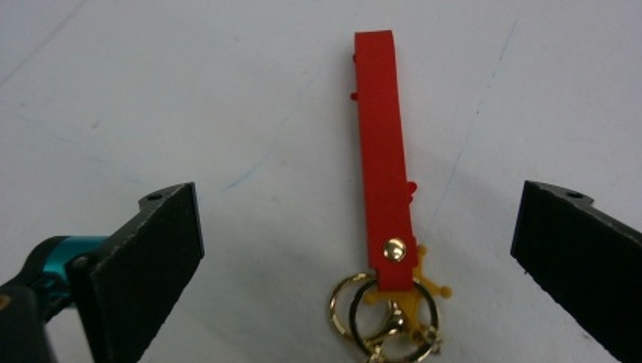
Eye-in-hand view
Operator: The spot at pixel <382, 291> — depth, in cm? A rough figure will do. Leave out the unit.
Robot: 11
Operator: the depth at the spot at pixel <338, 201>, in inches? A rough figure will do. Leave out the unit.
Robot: 5
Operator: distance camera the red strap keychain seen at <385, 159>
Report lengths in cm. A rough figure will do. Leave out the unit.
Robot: 12
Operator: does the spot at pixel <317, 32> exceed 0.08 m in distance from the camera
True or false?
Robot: true
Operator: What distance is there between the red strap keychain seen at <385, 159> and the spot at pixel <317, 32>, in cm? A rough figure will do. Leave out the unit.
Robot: 8
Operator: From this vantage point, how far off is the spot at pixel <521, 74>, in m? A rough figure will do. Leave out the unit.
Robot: 0.15
